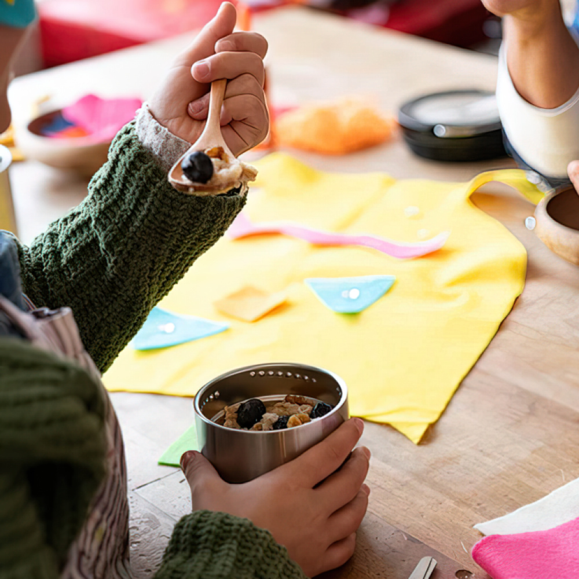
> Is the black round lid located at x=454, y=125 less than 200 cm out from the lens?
yep
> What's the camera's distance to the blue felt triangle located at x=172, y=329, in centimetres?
I'd estimate 84 cm.
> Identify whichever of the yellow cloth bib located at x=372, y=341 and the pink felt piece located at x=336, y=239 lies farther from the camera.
The pink felt piece is the farther one.
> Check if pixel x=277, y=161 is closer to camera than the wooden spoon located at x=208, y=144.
nope
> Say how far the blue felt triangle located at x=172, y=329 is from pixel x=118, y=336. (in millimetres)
Somewhere around 114 mm.
